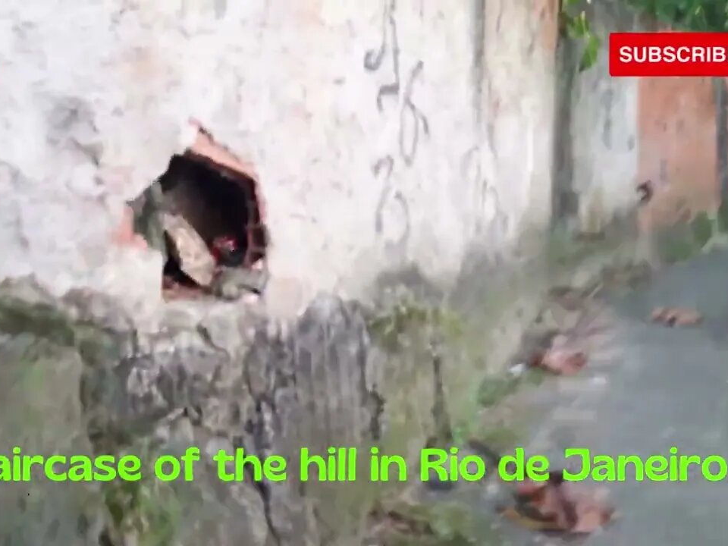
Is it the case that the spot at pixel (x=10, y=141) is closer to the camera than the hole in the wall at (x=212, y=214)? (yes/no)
Yes.
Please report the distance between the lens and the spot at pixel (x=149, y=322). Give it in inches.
106.6 inches.
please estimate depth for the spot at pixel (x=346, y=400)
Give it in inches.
125.3 inches.
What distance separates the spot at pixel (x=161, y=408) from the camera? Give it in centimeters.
275.1 centimeters.
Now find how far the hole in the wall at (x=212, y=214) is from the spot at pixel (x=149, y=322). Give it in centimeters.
32.5 centimeters.
